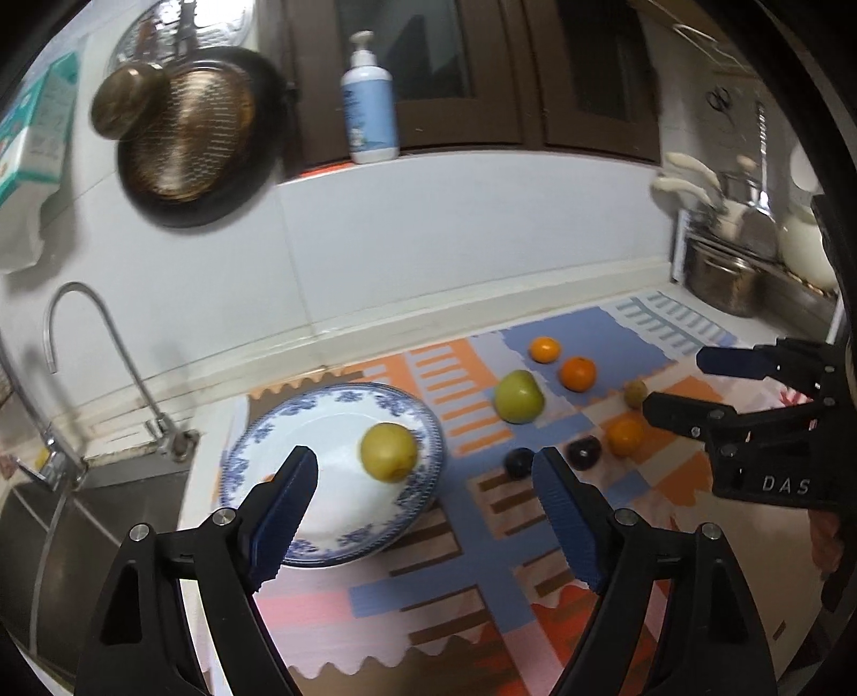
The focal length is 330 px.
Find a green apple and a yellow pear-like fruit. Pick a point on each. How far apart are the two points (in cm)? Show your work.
Green apple: pixel (519, 400), depth ≈ 28.2 cm
Yellow pear-like fruit: pixel (388, 445), depth ≈ 24.6 cm
Offset across the image ≈ 11.5 cm
Depth offset = 28.2 - 24.6 = 3.6 cm
Straight-line distance = √(offset across the image² + depth offset²) = √(11.5² + 3.6²) = 12.1 cm
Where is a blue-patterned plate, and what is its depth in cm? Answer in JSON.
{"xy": [355, 513], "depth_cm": 23.7}
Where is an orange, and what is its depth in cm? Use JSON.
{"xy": [578, 373], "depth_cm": 31.5}
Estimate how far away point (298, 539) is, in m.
0.21
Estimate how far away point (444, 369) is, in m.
0.40
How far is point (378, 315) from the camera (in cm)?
43.4
